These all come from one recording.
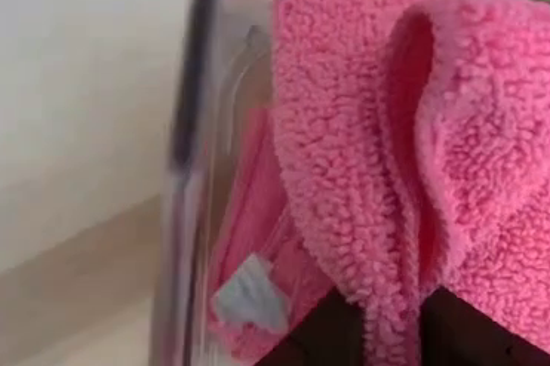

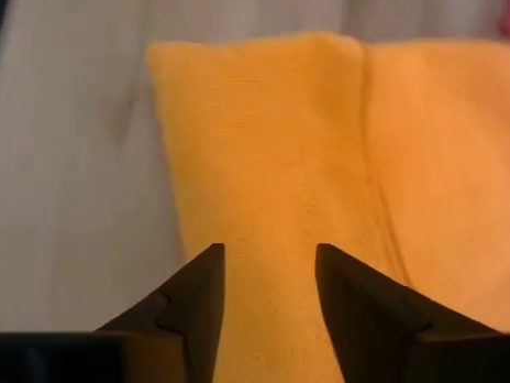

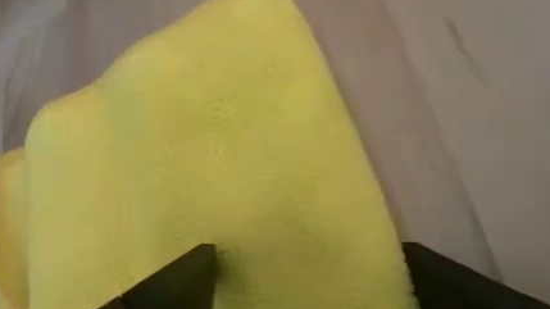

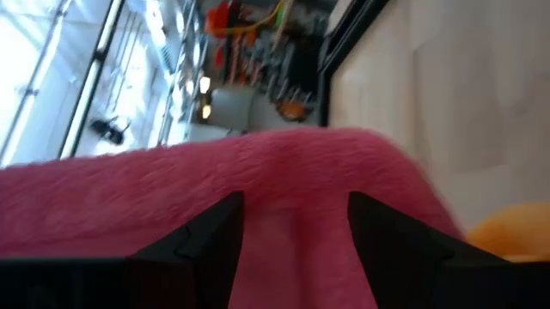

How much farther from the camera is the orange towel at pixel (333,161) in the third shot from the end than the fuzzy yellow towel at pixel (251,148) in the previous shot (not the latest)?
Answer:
51 millimetres.
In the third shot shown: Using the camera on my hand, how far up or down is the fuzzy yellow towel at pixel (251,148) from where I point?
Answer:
Up 24 millimetres.
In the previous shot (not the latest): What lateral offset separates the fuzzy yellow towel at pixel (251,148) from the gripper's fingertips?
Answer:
Left 18 millimetres.
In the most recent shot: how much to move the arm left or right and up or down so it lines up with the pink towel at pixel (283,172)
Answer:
Left 7 millimetres, then up 15 millimetres.
